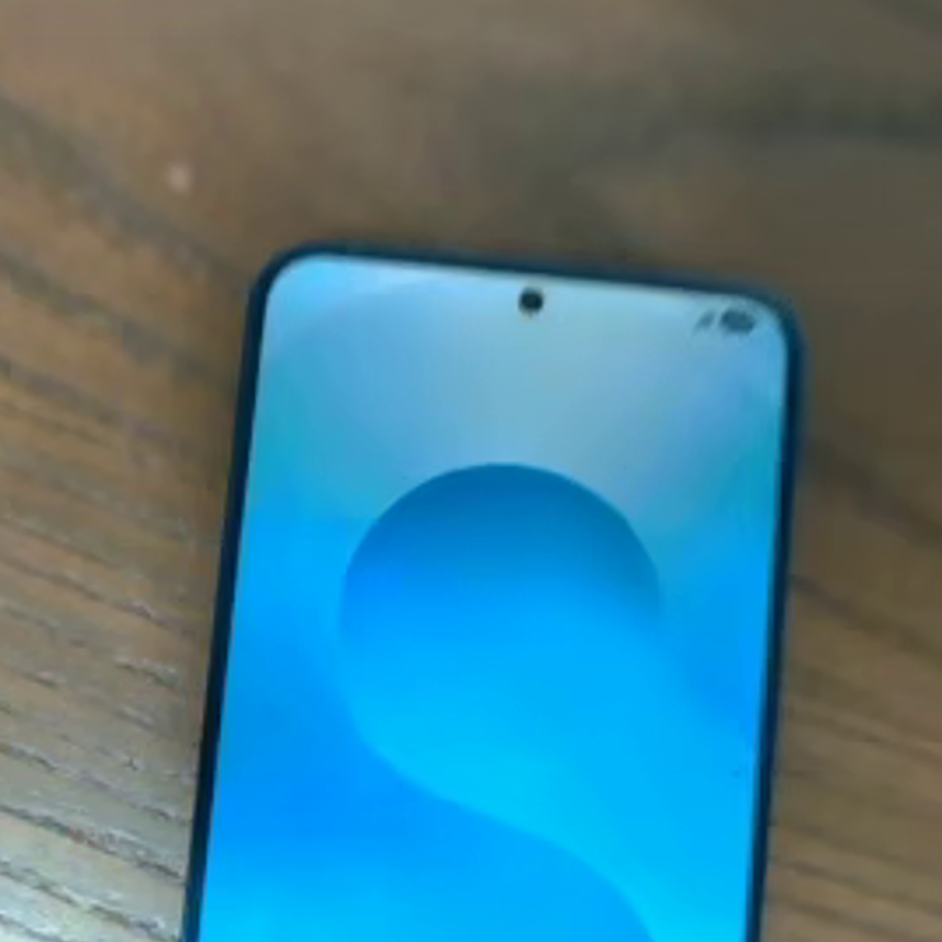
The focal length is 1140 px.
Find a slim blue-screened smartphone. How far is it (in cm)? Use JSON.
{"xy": [485, 803], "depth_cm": 14.6}
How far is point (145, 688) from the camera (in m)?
0.16
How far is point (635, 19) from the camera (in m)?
0.17
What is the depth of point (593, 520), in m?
0.15
